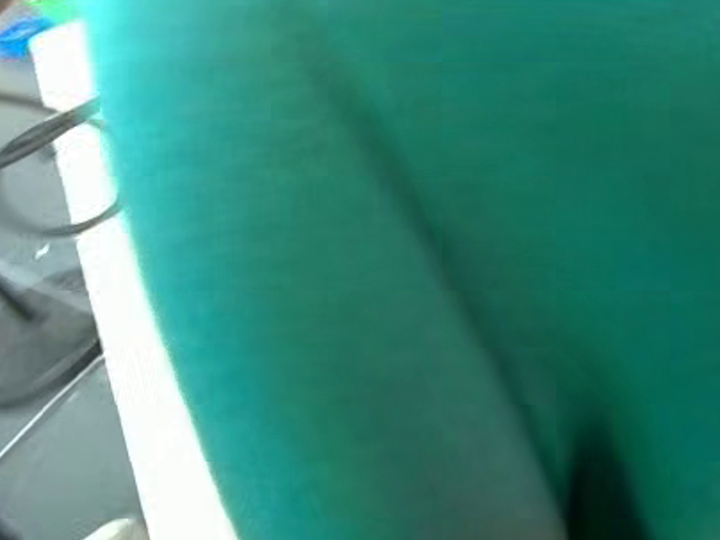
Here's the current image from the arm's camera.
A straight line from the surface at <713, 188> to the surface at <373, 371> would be 31 mm long.
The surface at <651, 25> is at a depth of 51 mm.
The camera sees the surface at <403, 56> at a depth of 55 mm.
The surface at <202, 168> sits 56 mm from the camera.
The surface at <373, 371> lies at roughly 54 mm from the camera.
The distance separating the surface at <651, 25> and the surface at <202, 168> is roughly 36 mm.
